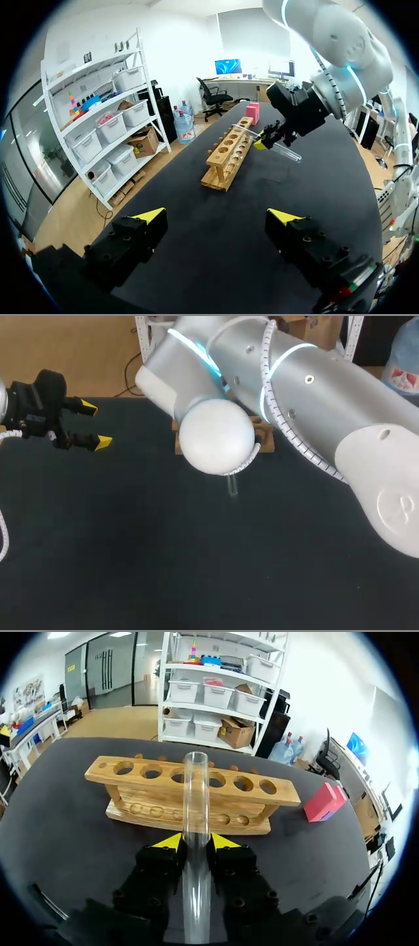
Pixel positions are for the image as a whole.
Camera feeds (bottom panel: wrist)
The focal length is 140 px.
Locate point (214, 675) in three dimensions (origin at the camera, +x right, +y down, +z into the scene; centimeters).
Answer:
(16.6, -132.3, 130.1)

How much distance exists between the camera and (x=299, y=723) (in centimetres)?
164.0

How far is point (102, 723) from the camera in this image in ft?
6.536

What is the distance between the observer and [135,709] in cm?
255.9

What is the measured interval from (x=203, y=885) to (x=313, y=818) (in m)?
0.265

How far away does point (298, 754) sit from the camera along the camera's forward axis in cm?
171.4

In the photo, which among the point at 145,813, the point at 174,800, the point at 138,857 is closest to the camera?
the point at 138,857

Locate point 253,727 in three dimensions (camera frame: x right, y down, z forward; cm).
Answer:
(60.2, -65.5, 142.5)

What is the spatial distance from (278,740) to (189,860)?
190.6 centimetres

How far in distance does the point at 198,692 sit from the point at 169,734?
0.589 metres

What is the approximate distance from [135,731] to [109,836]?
2105 millimetres

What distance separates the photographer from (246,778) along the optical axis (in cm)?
14.1

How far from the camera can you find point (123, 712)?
238.7 cm

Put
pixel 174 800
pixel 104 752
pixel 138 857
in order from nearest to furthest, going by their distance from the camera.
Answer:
pixel 138 857, pixel 174 800, pixel 104 752

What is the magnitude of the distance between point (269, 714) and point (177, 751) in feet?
4.488

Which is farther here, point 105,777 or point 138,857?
point 105,777

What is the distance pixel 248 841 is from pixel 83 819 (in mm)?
250

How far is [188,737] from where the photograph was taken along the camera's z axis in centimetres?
149.9

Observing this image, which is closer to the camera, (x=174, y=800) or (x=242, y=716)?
(x=174, y=800)

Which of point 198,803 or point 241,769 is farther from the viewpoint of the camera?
point 241,769

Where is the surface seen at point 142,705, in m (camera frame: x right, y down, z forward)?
(-1.426, -1.915, 2.774)

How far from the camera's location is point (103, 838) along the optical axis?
0.469 feet

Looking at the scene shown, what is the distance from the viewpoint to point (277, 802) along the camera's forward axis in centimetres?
12.8
